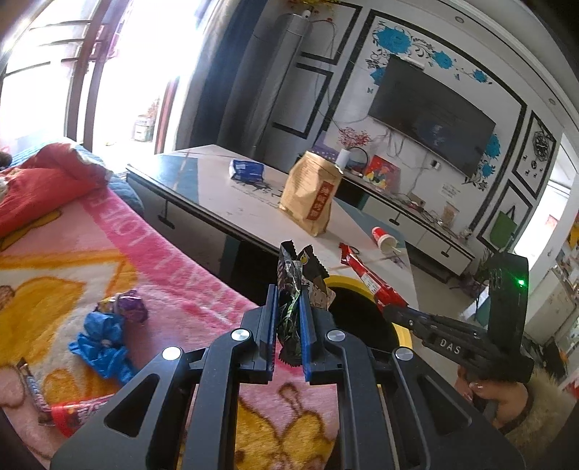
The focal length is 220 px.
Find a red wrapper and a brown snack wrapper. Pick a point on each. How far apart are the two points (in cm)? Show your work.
Red wrapper: pixel (384, 296), depth ≈ 22.4 cm
Brown snack wrapper: pixel (314, 178), depth ≈ 70.7 cm
Gap in the image plane ≈ 25.8 cm
Depth gap = 70.7 - 22.4 = 48.3 cm
Straight-line distance = √(gap in the image plane² + depth gap²) = √(25.8² + 48.3²) = 54.8 cm
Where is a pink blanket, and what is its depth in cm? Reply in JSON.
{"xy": [107, 240], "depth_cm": 26.2}
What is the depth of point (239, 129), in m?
1.969
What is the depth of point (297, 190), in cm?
76.2
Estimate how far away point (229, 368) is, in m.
0.060
